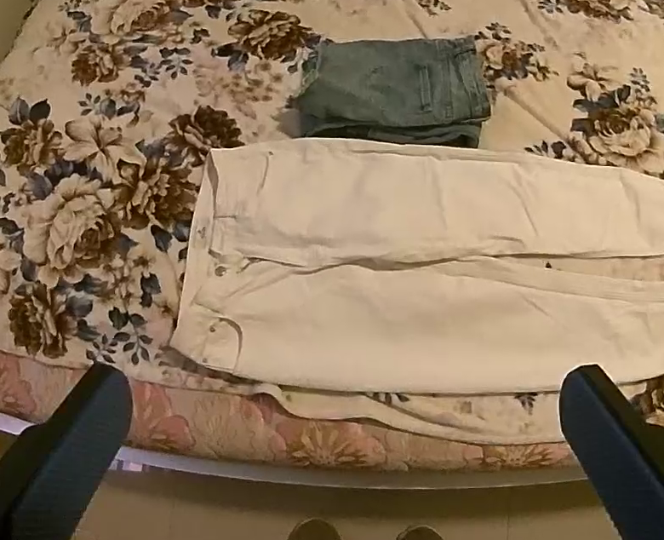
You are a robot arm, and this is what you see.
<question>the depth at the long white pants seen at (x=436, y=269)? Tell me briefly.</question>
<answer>Close to 47.0 centimetres.</answer>
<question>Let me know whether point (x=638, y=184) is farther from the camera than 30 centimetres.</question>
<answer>Yes.</answer>
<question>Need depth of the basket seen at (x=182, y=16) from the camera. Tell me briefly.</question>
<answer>I can't spot any basket.</answer>
